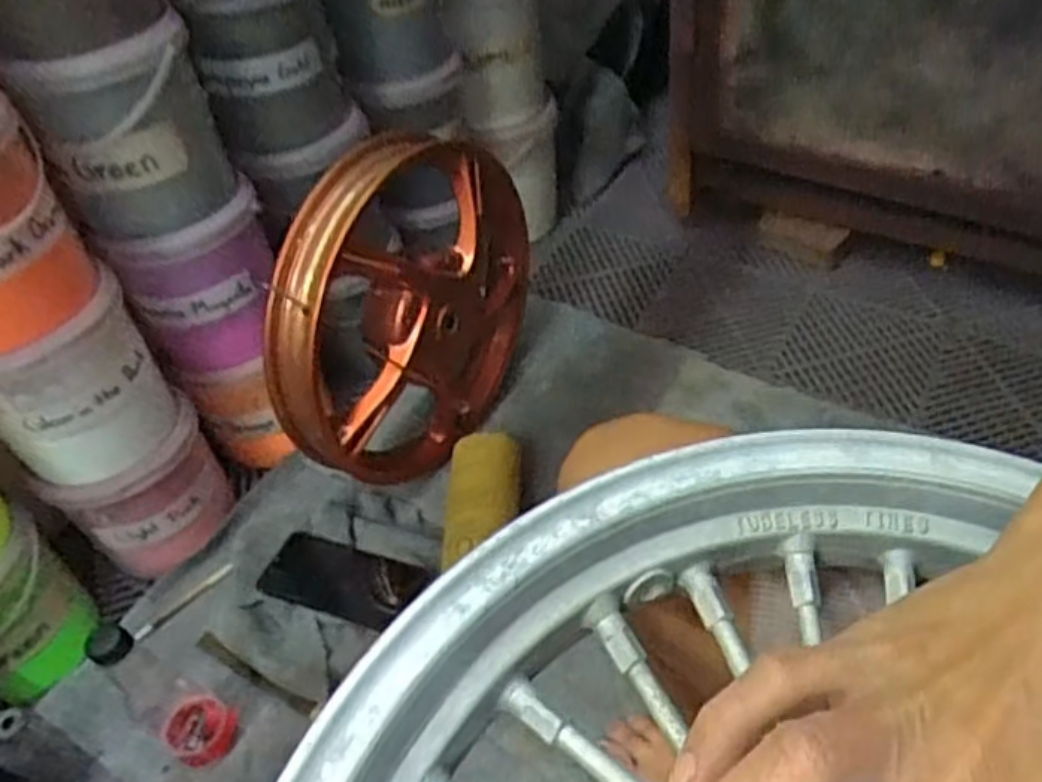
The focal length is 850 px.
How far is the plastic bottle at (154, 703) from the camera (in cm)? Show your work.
Edges: (86, 646), (232, 750)
Actual span ≈ 15.7 cm
Apparent span = √((232 - 86)² + (750 - 646)²) = 179 px
Depth = focal length · actual span / apparent span = 850 · 15.7 / 179 = 74.6 cm
